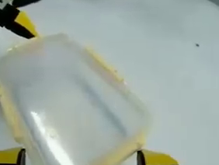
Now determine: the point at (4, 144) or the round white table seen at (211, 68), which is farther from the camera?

The round white table seen at (211, 68)

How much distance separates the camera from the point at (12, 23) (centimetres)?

17.7 centimetres

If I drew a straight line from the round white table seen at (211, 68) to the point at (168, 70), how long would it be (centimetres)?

11.9 centimetres

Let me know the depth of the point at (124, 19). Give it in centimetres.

39.4 centimetres

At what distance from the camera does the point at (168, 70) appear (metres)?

0.288 metres

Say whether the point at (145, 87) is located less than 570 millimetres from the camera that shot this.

Yes

